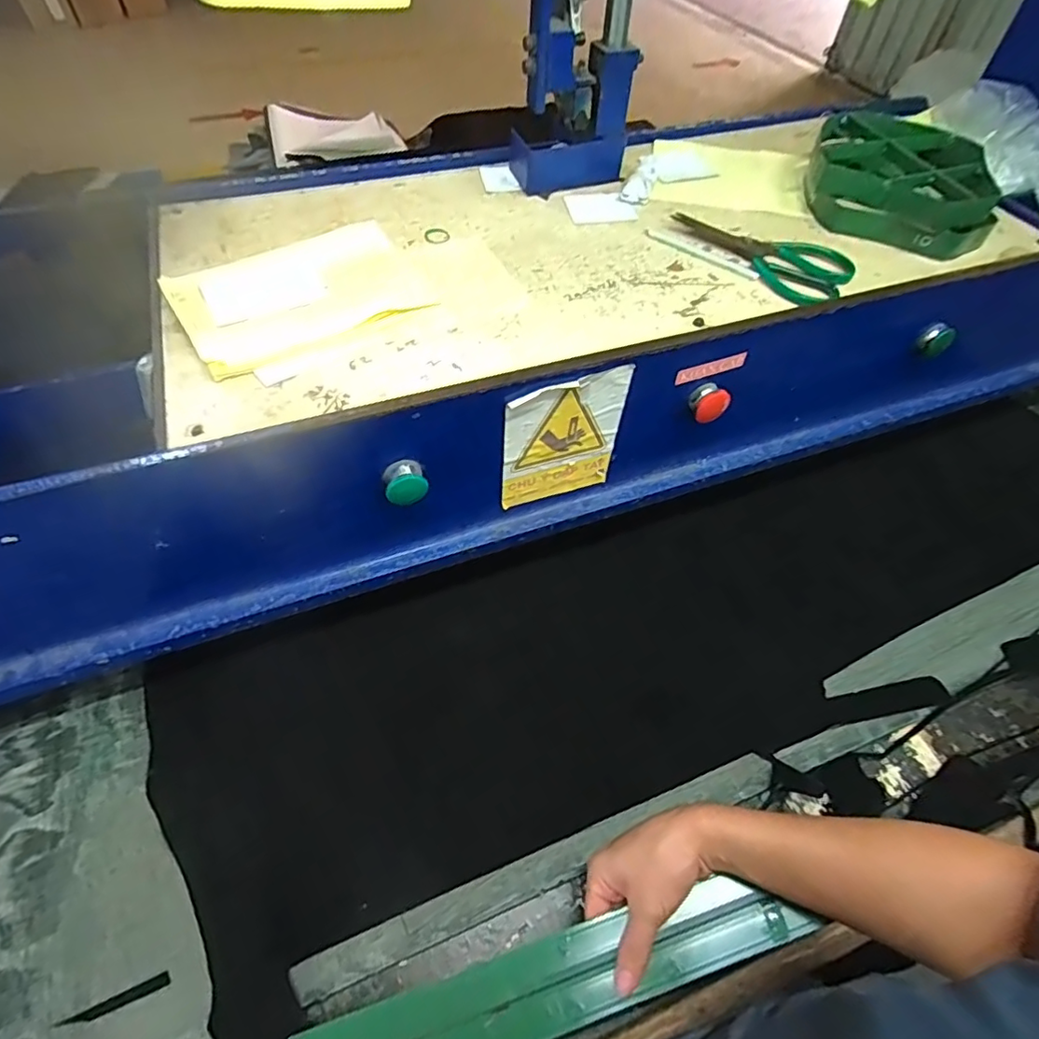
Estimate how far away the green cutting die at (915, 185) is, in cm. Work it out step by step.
Edges: (807, 166), (996, 216)
True span: about 23.7 cm
Span in the image = sqrt((996 - 807)^2 + (216 - 166)^2) = 196 px
Focal length: about 570 px
Distance from the camera = focal length * true span / span in the image = 570 * 23.7 / 196 = 68.9 cm
